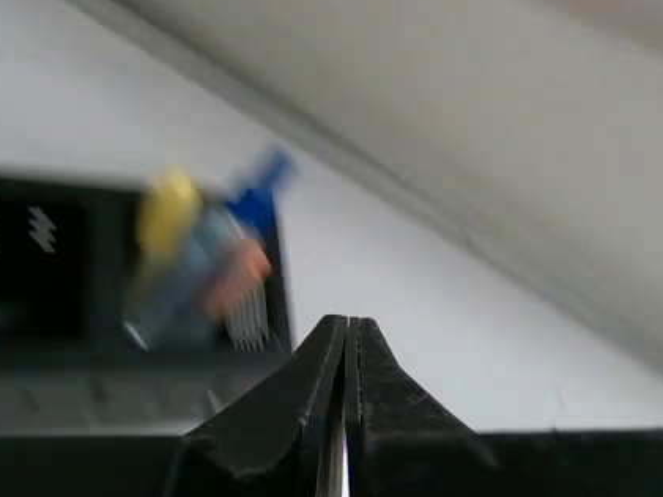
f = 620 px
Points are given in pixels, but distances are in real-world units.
Straight-line distance, the spot at pixel (303, 268) to the spot at pixel (90, 411): 0.24 m.
The depth of the spot at pixel (85, 335) is 0.30 m.
The distance between the lens and the spot at pixel (303, 268) is 0.51 m.
Measured point to point, the spot at pixel (85, 335) and the spot at pixel (435, 93) are 0.34 m apart.
Depth comparison of the spot at pixel (122, 299) and the spot at pixel (142, 88): the farther is the spot at pixel (142, 88).
The depth of the spot at pixel (507, 288) is 0.59 m.
As the crow flies, the spot at pixel (507, 288) to the spot at pixel (122, 299) is 0.40 m.
